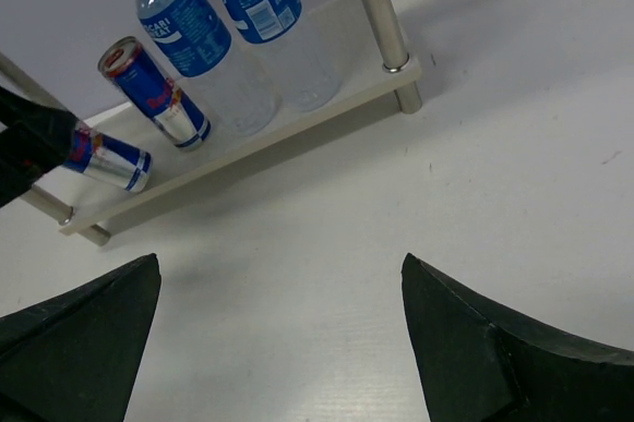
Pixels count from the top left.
(1) How wide does the hand have to open to take the can @ (126, 64)? Give it in inches.
Solution: 1.9 inches
(2) how long is the thing, the can @ (126, 64)
Give it in inches.
Solution: 5.5 inches
(3) What distance is the shelf leg @ (409, 94) from the camera at? Give it in inches.
Solution: 18.3 inches
(4) Depth of the can @ (126, 64) from the viewer? Give it in inches.
Solution: 16.8 inches
